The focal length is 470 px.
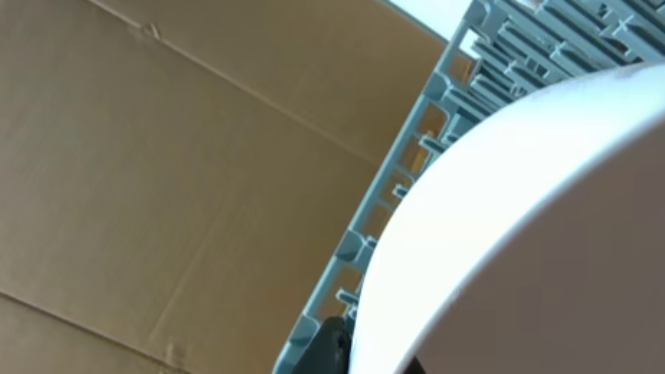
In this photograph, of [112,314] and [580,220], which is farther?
[112,314]

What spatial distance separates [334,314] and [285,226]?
0.218 meters

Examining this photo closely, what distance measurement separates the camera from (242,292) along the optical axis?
2.164 feet

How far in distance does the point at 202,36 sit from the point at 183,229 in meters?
0.260

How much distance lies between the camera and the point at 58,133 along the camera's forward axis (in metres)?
0.609

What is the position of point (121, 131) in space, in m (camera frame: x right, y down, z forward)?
(-0.273, -0.072, 0.621)

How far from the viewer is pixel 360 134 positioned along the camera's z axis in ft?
2.227

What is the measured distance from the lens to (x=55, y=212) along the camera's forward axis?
61.4cm

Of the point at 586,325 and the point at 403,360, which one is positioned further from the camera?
the point at 586,325

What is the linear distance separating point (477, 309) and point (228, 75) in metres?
0.597

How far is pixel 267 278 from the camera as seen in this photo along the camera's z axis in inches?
26.17

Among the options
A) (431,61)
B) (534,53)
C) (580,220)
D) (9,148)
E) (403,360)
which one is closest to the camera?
(403,360)

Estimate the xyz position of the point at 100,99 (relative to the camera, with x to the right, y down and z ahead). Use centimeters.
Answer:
(-29.8, -11.2, 61.5)

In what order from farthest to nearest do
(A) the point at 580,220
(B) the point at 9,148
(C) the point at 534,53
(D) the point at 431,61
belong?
(D) the point at 431,61, (B) the point at 9,148, (C) the point at 534,53, (A) the point at 580,220

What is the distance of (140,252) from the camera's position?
634 millimetres

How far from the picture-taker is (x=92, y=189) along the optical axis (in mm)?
620

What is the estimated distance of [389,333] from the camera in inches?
2.70

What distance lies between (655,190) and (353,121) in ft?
1.951

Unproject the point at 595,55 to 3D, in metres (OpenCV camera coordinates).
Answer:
(0.193, -0.097, 0.329)

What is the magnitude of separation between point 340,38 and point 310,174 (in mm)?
200

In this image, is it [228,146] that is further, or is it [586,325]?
[228,146]

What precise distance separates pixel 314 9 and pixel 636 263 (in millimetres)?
628

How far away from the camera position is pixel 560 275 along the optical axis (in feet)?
0.314
